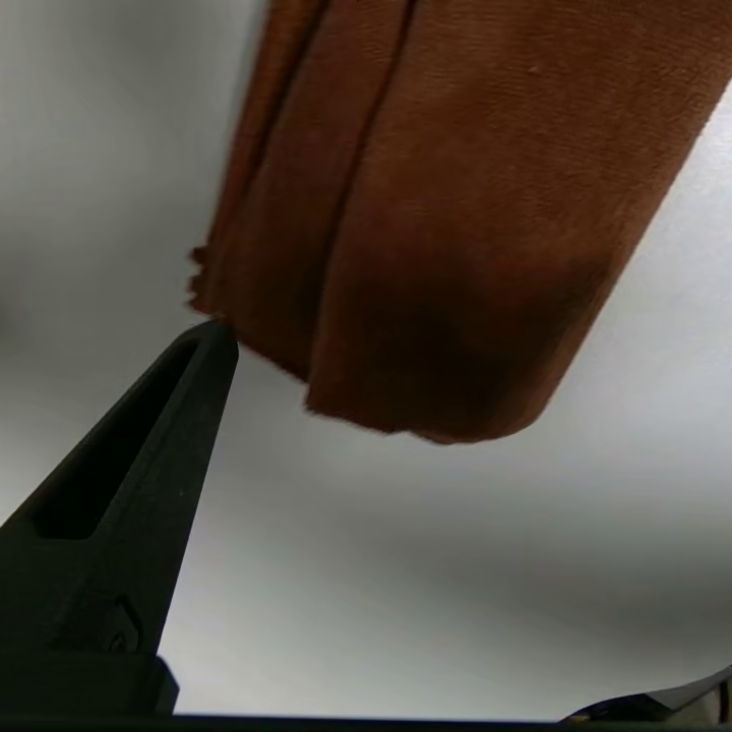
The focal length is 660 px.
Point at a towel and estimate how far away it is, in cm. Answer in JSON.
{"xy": [463, 204], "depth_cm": 15.3}
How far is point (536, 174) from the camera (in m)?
0.150
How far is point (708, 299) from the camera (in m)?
0.194
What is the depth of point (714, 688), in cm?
26.4
